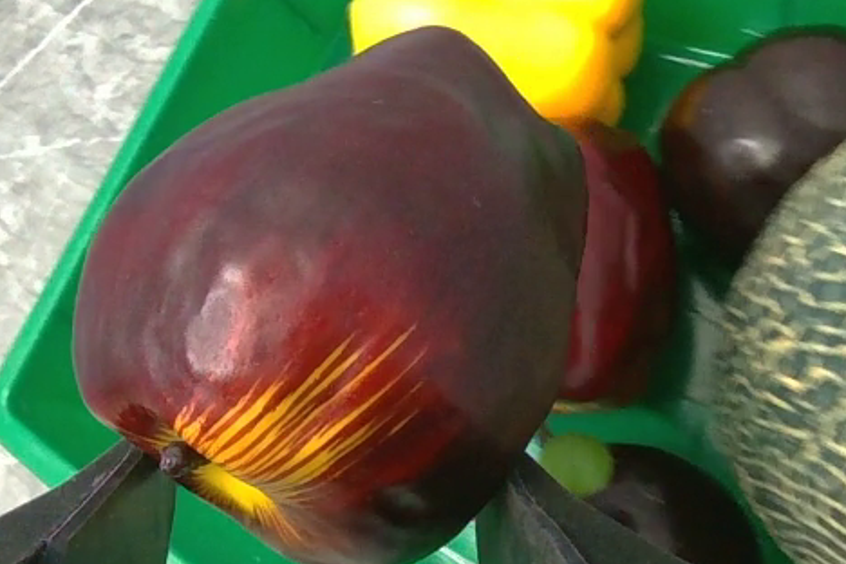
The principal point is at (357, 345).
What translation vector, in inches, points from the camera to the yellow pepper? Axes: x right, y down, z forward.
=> (1.6, -3.8, 8.8)
